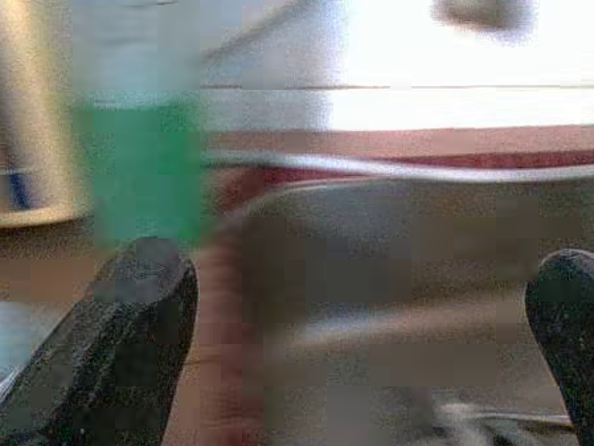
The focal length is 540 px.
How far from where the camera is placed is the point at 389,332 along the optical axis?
44.6 cm

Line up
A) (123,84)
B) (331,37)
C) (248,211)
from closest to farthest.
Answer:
(123,84) → (248,211) → (331,37)

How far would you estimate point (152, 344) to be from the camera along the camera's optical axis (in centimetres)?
7.9

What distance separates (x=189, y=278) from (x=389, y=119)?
0.403 metres

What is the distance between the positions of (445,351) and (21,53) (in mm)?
364

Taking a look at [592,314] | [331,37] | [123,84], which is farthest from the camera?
[331,37]

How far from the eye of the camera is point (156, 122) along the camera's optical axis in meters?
0.250

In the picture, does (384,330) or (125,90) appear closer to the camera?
(125,90)

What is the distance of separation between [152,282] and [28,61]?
18.6 cm

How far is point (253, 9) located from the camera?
0.400 m

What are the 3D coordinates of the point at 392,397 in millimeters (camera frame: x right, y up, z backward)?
(73, -133, -399)

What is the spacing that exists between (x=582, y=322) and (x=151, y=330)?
6.7cm

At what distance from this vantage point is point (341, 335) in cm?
43.6

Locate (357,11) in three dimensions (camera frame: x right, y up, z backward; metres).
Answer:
(0.048, 0.165, -0.420)

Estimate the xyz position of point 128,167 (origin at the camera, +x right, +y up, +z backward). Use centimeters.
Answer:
(-7.6, 2.5, -25.1)

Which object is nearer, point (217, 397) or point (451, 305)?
point (217, 397)

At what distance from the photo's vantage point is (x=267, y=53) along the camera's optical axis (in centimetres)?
42.2

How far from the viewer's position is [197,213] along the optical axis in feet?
0.943

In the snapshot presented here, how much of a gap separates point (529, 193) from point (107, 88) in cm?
33.4

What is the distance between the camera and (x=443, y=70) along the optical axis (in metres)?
0.459

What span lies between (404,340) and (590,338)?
1.234ft

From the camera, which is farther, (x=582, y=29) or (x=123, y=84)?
(x=582, y=29)

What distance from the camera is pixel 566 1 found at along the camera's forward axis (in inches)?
17.80
